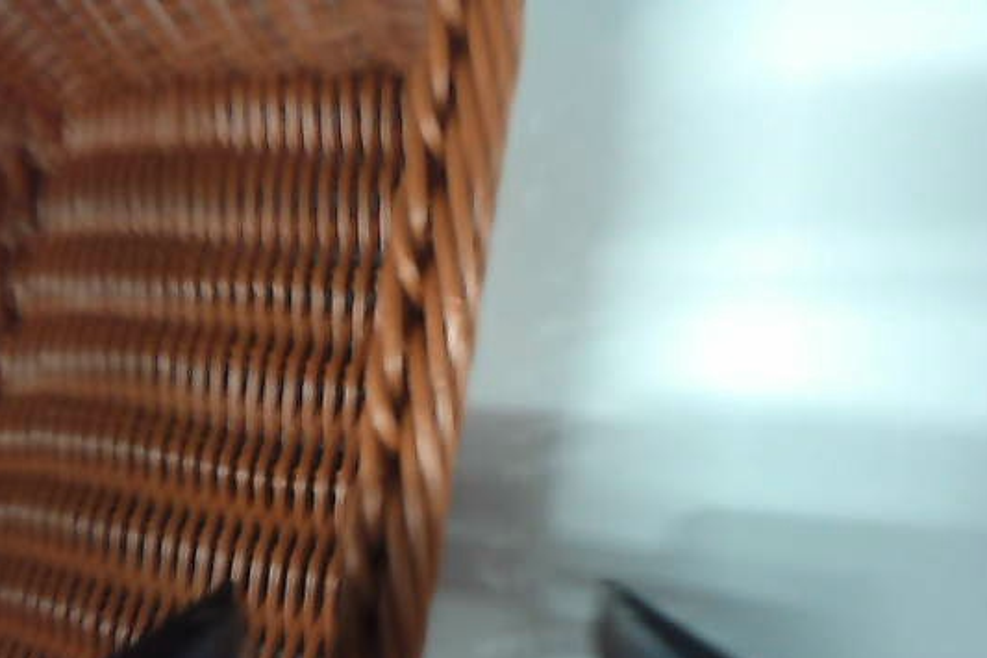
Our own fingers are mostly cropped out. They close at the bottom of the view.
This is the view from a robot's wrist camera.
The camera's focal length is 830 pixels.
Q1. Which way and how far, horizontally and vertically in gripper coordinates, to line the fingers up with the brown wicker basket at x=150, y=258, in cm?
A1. It's 7.1cm left and 3.8cm up.

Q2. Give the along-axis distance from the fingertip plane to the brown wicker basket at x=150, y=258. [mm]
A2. Something like 117mm.

